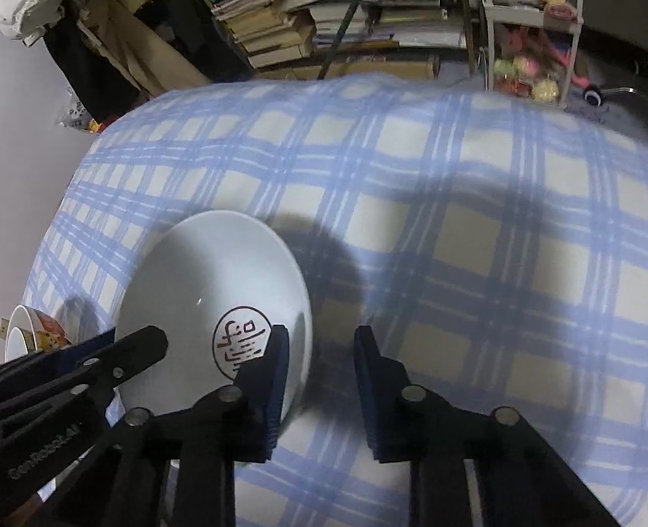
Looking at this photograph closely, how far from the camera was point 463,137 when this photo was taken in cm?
15.2

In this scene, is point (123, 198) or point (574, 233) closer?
point (574, 233)

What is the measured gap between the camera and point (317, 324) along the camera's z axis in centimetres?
14.6

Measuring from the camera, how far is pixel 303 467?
122 mm

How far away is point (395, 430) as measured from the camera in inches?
2.69

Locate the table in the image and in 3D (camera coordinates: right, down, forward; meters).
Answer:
(498,274), at (0.079, 0.005, 0.124)

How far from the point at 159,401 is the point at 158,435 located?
0.279 feet

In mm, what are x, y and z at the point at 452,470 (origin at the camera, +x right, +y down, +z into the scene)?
(27, 43, 50)

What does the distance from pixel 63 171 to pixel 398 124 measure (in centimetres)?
126.6

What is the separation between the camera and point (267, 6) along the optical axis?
601 mm

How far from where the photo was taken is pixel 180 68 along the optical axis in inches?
30.28

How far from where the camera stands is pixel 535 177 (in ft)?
0.431

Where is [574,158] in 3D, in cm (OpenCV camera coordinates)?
(14.3, -5.8, 12.7)

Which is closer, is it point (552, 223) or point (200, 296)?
point (552, 223)

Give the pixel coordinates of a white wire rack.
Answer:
(529, 21)

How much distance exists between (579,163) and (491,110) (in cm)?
6.4

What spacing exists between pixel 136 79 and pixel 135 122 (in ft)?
2.286

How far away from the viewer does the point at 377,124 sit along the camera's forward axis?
0.176 metres

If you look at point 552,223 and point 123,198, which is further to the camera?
point 123,198
